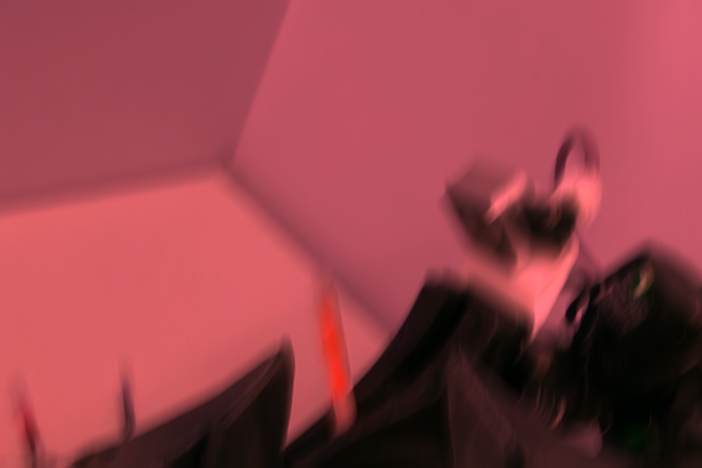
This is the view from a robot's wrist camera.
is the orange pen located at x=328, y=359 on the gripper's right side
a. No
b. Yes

a.

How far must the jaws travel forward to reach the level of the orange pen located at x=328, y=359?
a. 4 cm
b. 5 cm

a.

